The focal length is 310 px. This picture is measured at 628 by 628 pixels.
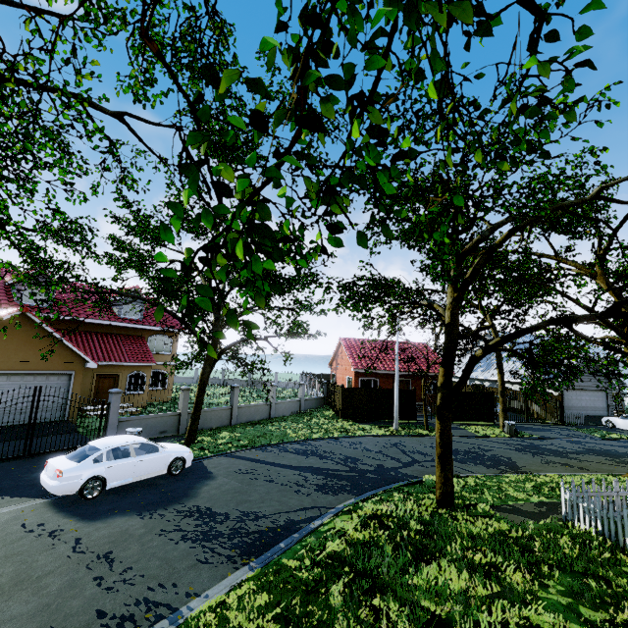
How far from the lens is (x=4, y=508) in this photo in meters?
8.66

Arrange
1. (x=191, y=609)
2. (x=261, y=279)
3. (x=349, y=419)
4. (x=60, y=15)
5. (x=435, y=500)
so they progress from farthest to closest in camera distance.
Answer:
(x=349, y=419)
(x=435, y=500)
(x=60, y=15)
(x=191, y=609)
(x=261, y=279)

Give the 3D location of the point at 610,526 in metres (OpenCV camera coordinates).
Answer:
(7.58, 5.43, 8.02)

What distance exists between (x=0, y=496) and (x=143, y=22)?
43.1ft

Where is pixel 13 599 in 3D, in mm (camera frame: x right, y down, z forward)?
(-5343, 5064, 5578)

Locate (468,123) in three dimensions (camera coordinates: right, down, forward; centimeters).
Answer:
(235, -290, 477)

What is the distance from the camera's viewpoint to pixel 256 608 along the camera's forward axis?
221 inches

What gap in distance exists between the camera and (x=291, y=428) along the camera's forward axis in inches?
801

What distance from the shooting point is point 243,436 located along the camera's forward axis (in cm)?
1728

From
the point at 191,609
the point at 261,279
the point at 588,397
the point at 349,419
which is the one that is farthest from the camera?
the point at 588,397

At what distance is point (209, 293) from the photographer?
7.48 ft

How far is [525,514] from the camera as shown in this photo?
9844 mm

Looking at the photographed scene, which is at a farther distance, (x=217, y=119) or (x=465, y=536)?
(x=465, y=536)

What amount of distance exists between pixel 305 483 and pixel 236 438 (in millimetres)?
6443

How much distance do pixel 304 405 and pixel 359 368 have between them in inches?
255

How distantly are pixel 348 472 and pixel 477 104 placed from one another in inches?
502

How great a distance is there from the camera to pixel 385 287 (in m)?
12.4

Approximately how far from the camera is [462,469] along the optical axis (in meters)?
14.1

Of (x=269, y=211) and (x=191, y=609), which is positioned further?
(x=191, y=609)

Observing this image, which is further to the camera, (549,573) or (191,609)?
(549,573)

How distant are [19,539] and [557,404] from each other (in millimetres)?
34765

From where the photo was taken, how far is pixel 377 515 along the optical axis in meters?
9.45

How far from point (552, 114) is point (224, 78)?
9.90ft
